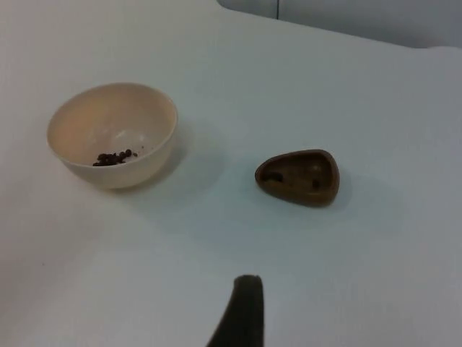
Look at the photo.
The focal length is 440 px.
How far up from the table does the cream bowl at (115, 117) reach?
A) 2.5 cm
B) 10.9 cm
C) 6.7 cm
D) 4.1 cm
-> C
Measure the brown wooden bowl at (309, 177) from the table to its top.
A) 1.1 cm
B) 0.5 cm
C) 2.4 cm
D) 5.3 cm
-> C
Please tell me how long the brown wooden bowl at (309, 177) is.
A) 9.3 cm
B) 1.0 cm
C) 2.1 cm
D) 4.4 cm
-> A
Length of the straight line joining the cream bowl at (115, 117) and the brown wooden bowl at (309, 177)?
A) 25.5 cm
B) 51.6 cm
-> A
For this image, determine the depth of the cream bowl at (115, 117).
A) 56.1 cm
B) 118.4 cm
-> A
